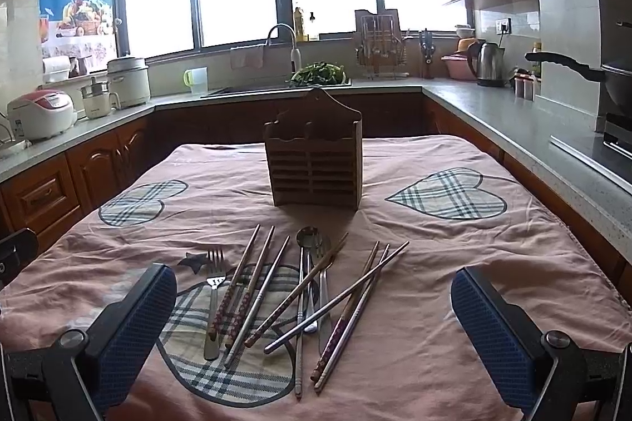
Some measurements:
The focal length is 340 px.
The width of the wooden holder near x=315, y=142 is 15.2 cm.
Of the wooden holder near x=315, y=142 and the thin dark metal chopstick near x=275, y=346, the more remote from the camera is the wooden holder.
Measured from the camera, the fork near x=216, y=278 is 39.0 cm away.
